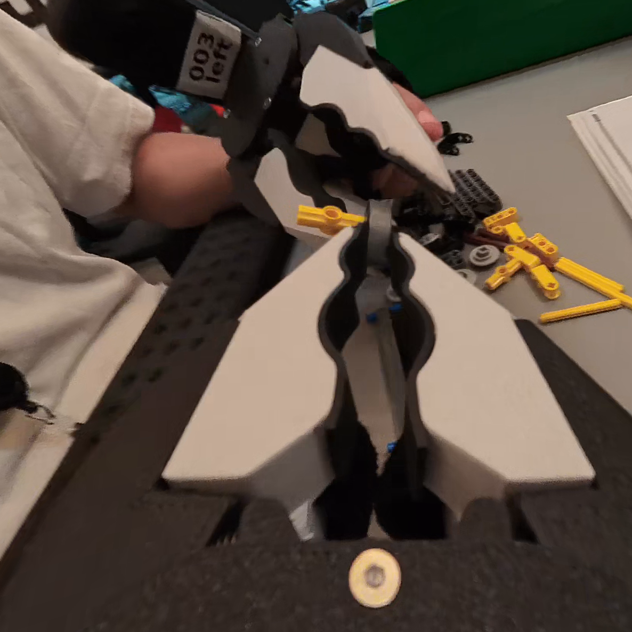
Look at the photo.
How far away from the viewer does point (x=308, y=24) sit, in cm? I'd estimate 19.2 cm.
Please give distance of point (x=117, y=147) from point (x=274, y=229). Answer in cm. Close to 17.4 cm.
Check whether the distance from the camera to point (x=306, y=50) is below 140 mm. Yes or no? No.
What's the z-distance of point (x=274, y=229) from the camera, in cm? About 36.7 cm from the camera.
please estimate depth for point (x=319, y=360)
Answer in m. The depth is 0.087 m.
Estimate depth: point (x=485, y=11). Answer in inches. Approximately 14.6 in.
